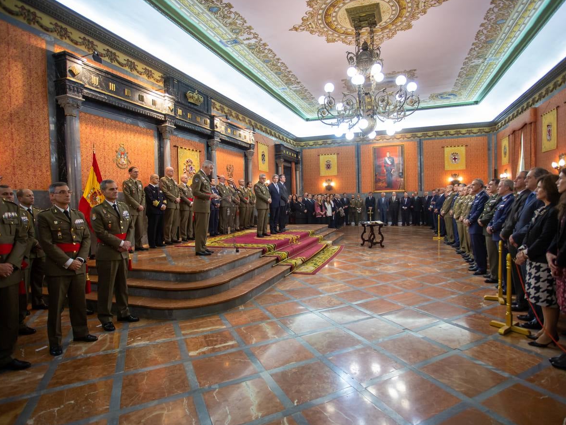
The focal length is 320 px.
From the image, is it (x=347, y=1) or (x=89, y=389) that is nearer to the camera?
(x=89, y=389)

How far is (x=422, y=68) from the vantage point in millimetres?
9697

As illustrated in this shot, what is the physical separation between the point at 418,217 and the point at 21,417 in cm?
1502

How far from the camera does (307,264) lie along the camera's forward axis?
21.0 ft

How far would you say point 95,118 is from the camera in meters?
6.16

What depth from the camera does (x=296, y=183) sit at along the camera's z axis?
16.3 meters

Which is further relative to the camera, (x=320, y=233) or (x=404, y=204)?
(x=404, y=204)

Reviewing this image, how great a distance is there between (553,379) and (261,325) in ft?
8.04

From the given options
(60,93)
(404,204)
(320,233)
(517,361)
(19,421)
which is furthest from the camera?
(404,204)

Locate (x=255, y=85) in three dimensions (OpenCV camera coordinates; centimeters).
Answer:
(-91, -420, 1066)

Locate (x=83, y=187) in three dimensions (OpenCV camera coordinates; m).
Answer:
(-3.48, -0.44, 5.76)

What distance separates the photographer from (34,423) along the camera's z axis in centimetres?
197

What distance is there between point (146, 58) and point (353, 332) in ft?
23.0

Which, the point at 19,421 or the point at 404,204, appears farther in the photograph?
the point at 404,204

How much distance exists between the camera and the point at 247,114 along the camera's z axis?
11.3 meters

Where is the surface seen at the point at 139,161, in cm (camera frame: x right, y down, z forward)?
(-311, -111, 713)

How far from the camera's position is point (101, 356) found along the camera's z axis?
2834 mm

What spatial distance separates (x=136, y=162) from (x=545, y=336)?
23.9 feet

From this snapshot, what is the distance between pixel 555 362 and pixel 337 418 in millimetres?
1796

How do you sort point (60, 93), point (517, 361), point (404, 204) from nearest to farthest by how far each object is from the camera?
point (517, 361), point (60, 93), point (404, 204)

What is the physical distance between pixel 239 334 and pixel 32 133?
4632mm

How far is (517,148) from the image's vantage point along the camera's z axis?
35.1 feet

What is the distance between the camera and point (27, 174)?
16.6 ft
